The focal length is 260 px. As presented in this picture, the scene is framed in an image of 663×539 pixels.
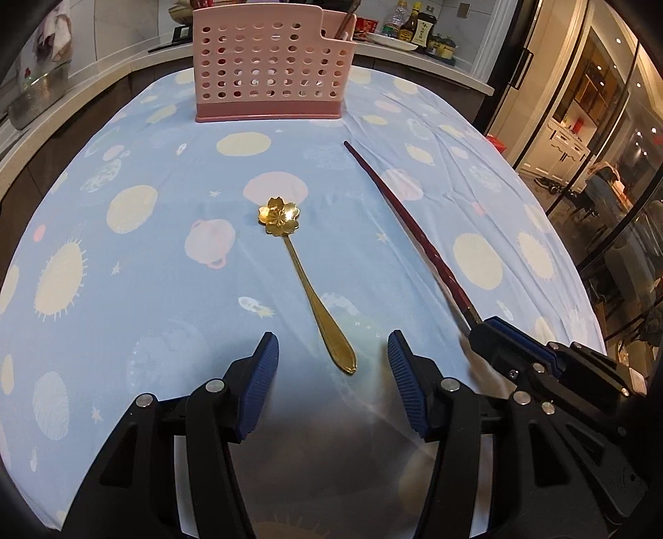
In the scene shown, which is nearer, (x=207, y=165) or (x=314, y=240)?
(x=314, y=240)

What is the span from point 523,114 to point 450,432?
2406mm

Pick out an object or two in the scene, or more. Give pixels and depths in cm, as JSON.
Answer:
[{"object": "worktop", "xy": [477, 199], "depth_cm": 23.3}, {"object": "spoon", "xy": [305, 278], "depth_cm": 14.7}]

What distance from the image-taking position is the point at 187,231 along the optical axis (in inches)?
5.90

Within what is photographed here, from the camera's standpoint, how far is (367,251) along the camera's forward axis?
165 mm

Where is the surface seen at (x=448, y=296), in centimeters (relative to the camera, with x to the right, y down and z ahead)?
(7.8, 1.8, 15.7)

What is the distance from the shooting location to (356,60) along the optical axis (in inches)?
23.81

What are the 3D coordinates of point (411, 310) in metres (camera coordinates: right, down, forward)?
(0.048, 0.025, 0.147)

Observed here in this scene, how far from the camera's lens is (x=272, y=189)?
0.604 ft

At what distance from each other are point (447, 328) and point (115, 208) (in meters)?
0.264

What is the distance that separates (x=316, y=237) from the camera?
0.165 meters

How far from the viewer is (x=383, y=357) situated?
12.8 cm

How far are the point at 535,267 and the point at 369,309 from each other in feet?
0.629

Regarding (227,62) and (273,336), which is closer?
(273,336)

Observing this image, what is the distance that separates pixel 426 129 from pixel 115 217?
1.288 ft

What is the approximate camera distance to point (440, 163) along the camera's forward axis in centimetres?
25.9

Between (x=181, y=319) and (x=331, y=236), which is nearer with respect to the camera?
(x=181, y=319)

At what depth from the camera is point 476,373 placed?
0.423 ft
